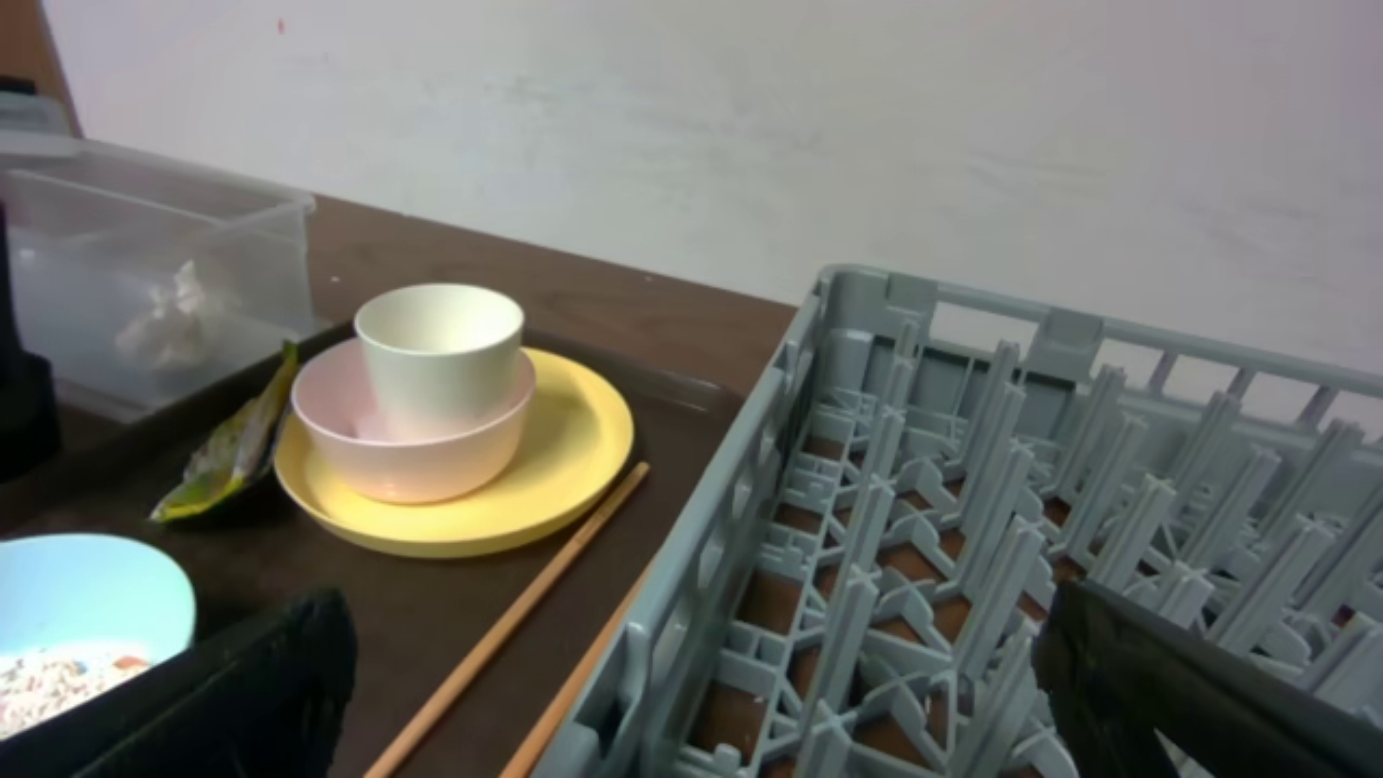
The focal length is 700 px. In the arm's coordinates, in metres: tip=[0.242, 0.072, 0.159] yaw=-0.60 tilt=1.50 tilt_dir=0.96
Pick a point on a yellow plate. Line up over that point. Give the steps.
Yellow plate: at (558, 474)
Where the gripper would land: below the picture
Gap right in the picture ≈ -0.058 m
Gap up in the picture ≈ 0.241 m
Picture right, in the arm's axes = (cos(yaw), sin(yaw)) = (cos(-0.60), sin(-0.60)) = (0.825, -0.565)
Picture up, in the arm's axes = (-sin(yaw), cos(yaw)) = (0.565, 0.825)
Move = gap right × picture right + gap up × picture up = -0.058 × (0.825, -0.565) + 0.241 × (0.565, 0.825) = (0.088, 0.232) m
New position = tip + move = (0.242, 0.072) + (0.088, 0.232) = (0.330, 0.304) m
Length of the move = √(0.088² + 0.232²) = 0.248 m
Lined up to begin with (within 0.02 m)? 0.248 ≥ 0.02, so no
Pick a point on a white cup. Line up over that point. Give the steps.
White cup: at (439, 331)
Where the gripper would land: below the picture
Gap right in the picture ≈ -0.120 m
Gap up in the picture ≈ 0.257 m
Picture right, in the arm's axes = (cos(yaw), sin(yaw)) = (cos(-0.60), sin(-0.60)) = (0.825, -0.565)
Picture up, in the arm's axes = (-sin(yaw), cos(yaw)) = (0.565, 0.825)
Move = gap right × picture right + gap up × picture up = -0.120 × (0.825, -0.565) + 0.257 × (0.565, 0.825) = (0.046, 0.280) m
New position = tip + move = (0.242, 0.072) + (0.046, 0.280) = (0.288, 0.352) m
Length of the move = √(0.046² + 0.280²) = 0.284 m
Lined up to begin with (within 0.02 m)? 0.284 ≥ 0.02, so no
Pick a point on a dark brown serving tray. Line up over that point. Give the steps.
Dark brown serving tray: at (256, 558)
Where the gripper would land: below the picture
Gap right in the picture ≈ -0.181 m
Gap up in the picture ≈ 0.168 m
Picture right, in the arm's axes = (cos(yaw), sin(yaw)) = (cos(-0.60), sin(-0.60)) = (0.825, -0.565)
Picture up, in the arm's axes = (-sin(yaw), cos(yaw)) = (0.565, 0.825)
Move = gap right × picture right + gap up × picture up = -0.181 × (0.825, -0.565) + 0.168 × (0.565, 0.825) = (-0.054, 0.241) m
New position = tip + move = (0.242, 0.072) + (-0.054, 0.241) = (0.188, 0.313) m
Length of the move = √((-0.054)² + 0.241²) = 0.247 m
Lined up to begin with (within 0.02 m)? 0.247 ≥ 0.02, so no
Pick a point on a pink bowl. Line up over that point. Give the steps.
Pink bowl: at (400, 472)
Where the gripper would land: below the picture
Gap right in the picture ≈ -0.124 m
Gap up in the picture ≈ 0.199 m
Picture right, in the arm's axes = (cos(yaw), sin(yaw)) = (cos(-0.60), sin(-0.60)) = (0.825, -0.565)
Picture up, in the arm's axes = (-sin(yaw), cos(yaw)) = (0.565, 0.825)
Move = gap right × picture right + gap up × picture up = -0.124 × (0.825, -0.565) + 0.199 × (0.565, 0.825) = (0.010, 0.234) m
New position = tip + move = (0.242, 0.072) + (0.010, 0.234) = (0.252, 0.306) m
Length of the move = √(0.010² + 0.234²) = 0.234 m
Lined up to begin with (within 0.02 m)? 0.234 ≥ 0.02, so no
